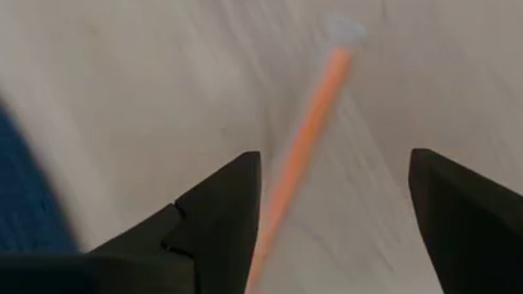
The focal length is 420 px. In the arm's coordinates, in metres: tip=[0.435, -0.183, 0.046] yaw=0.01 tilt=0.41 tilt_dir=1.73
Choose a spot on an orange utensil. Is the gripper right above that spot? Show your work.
Orange utensil: at (305, 139)
Where the gripper would land: (330, 151)
Offset right in the image ~ -0.009 m
Offset up in the image ~ 0.005 m
Image right, in the arm's axes = (cos(yaw), sin(yaw)) = (cos(0.01), sin(0.01)) = (1.000, 0.010)
Image up, in the arm's axes = (-sin(yaw), cos(yaw)) = (-0.010, 1.000)
Move = offset right * image right + offset up * image up = -0.009 * (1.000, 0.010) + 0.005 * (-0.010, 1.000) = (-0.009, 0.005) m
Target = tip + move = (0.435, -0.183) + (-0.009, 0.005) = (0.426, -0.178) m
Length of the move = sqrt((-0.009)**2 + 0.005**2) = 0.010 m
Lined up (within 0.02 m)? 0.010 < 0.02, so yes
